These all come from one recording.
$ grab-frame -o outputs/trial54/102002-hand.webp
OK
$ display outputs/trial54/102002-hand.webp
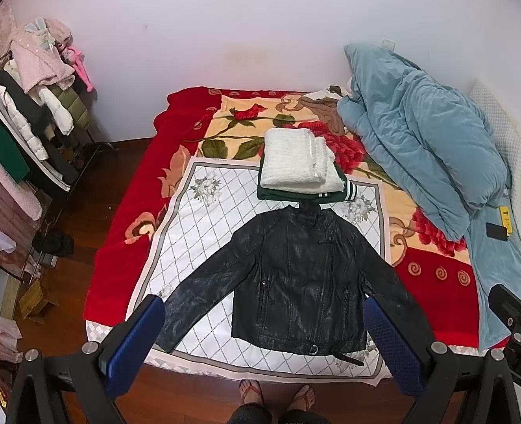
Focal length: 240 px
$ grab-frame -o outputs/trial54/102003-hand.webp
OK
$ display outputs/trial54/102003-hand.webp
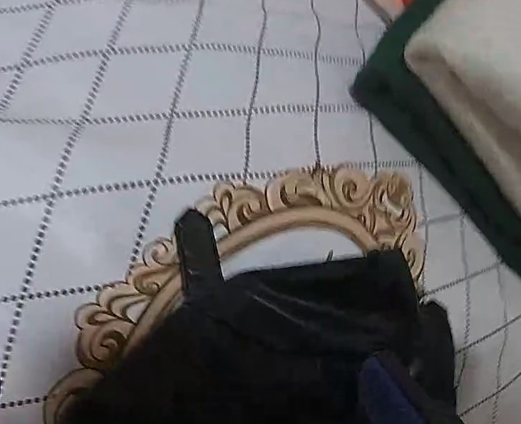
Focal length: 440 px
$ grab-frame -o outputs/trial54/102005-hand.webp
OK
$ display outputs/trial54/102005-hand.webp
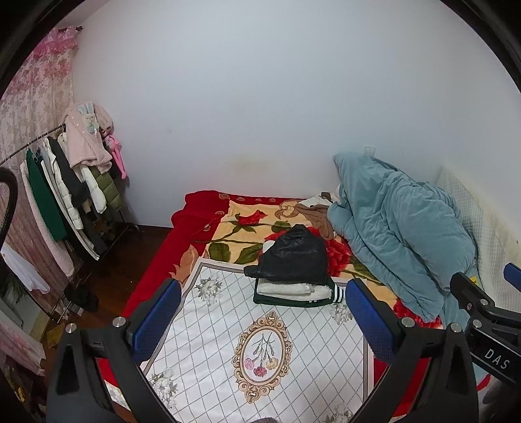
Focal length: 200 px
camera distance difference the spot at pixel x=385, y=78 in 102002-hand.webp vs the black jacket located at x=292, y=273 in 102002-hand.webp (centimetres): 18
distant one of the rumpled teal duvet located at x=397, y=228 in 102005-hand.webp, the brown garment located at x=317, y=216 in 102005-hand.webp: brown garment
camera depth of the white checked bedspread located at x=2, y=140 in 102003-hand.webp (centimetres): 21
